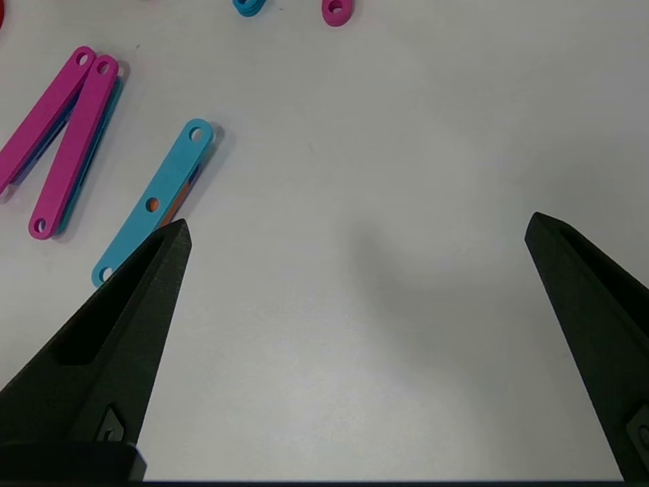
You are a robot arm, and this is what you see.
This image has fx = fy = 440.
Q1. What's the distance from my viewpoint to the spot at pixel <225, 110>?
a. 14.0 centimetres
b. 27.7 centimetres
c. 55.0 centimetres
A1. b.

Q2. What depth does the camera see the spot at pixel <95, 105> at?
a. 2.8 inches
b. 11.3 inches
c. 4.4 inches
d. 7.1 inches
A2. b.

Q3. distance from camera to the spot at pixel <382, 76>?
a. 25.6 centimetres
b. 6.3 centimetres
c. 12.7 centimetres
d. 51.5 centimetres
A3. a.

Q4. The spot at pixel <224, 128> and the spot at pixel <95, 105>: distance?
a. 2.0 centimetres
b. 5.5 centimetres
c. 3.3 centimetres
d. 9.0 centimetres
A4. d.

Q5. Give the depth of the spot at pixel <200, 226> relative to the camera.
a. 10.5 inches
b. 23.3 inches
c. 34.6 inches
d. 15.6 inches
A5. a.

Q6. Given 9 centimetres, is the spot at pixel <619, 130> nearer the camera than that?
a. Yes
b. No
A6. b.

